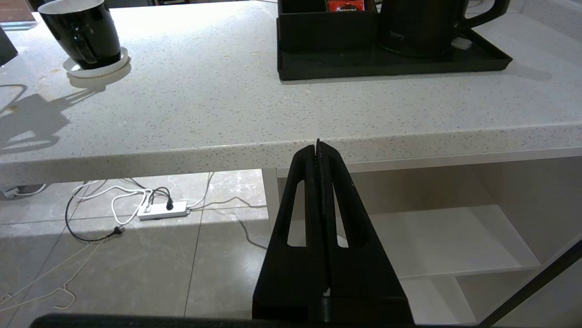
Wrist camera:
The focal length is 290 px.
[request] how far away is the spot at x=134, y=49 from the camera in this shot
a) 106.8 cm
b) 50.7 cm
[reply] b)
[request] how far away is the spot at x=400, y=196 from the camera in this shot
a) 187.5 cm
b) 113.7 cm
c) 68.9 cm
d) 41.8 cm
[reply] c)
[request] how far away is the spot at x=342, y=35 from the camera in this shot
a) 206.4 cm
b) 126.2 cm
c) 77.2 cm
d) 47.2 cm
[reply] d)
